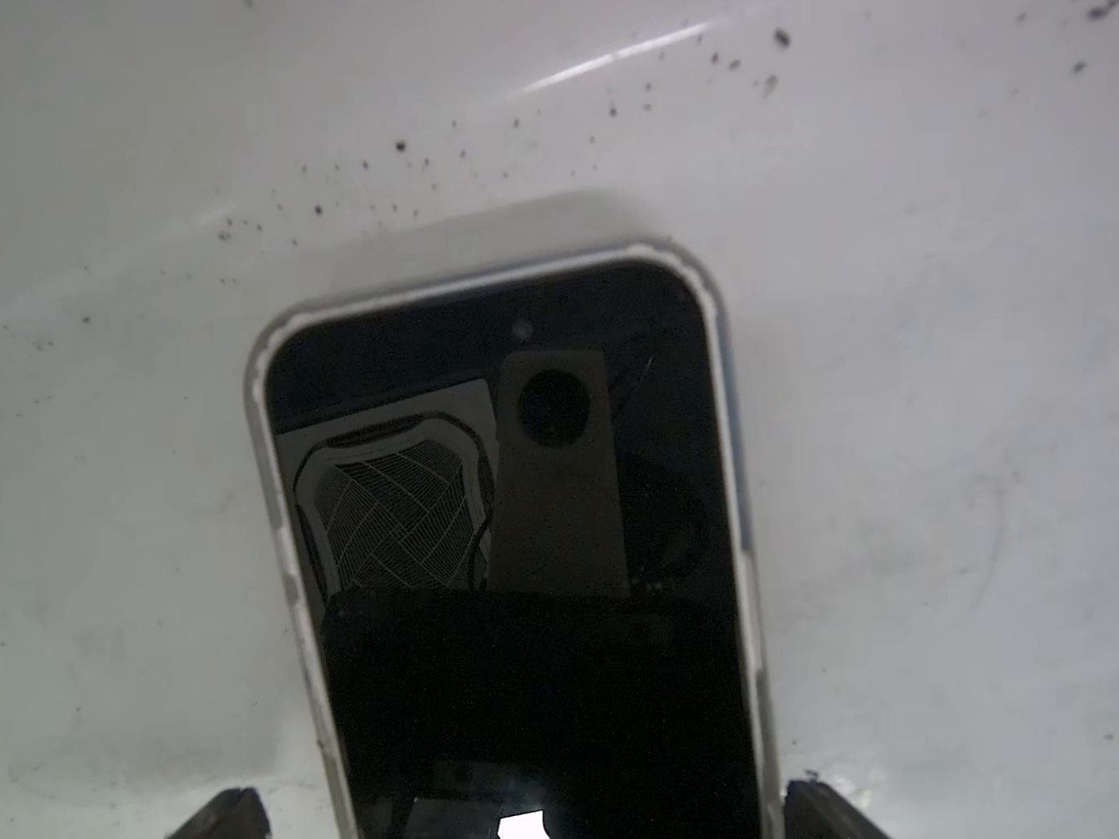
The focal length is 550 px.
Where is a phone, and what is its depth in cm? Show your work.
Location: (497, 442)
Endpoints: (304, 662), (754, 606)
Size in the image = √((754 − 304)² + (662 − 606)²) = 453 px
Physical size ≈ 8.0 cm
Depth = focal length × physical size ÷ size in the image = 550 × 8.0 ÷ 453 = 9.7 cm
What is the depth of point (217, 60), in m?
0.087
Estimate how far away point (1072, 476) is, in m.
0.090
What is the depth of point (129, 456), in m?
0.099
